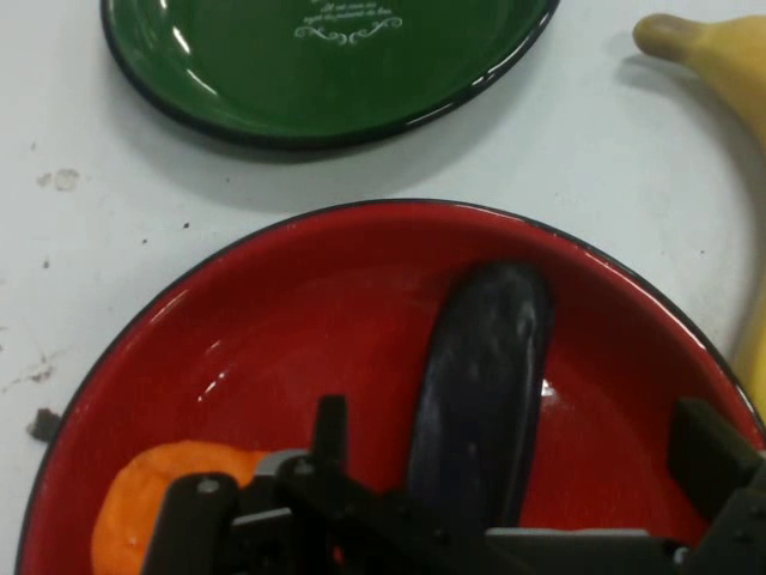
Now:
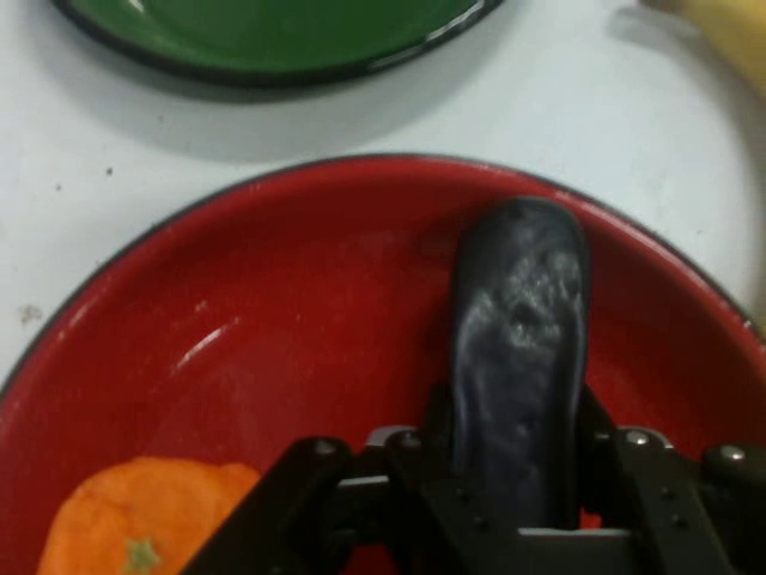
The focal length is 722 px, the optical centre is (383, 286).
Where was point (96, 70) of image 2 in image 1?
[172, 142]
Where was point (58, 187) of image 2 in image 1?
[143, 241]
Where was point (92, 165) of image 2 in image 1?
[170, 222]
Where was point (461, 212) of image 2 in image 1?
[478, 246]
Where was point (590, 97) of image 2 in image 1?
[599, 140]
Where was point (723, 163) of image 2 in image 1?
[723, 192]
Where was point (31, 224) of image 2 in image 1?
[122, 274]
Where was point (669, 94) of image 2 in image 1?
[671, 133]
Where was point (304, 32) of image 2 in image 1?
[345, 100]
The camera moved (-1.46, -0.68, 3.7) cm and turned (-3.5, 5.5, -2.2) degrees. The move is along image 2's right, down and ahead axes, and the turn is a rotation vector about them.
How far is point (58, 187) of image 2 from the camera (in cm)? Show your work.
In image 1: (143, 241)
Lens distortion: small
With the camera's turn undone = (143, 241) rotated by (3.5, -5.5, 2.2) degrees = (64, 183)
Parallax in x = 64 - 58 = 6 px, too small to triangulate
Depth ≈ 27.7 cm
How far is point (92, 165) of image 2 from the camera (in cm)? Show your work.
In image 1: (170, 222)
Lens distortion: small
With the camera's turn undone = (170, 222) rotated by (3.5, -5.5, 2.2) degrees = (94, 164)
Parallax in x = 94 - 92 = 2 px, too small to triangulate
Depth ≈ 28.0 cm
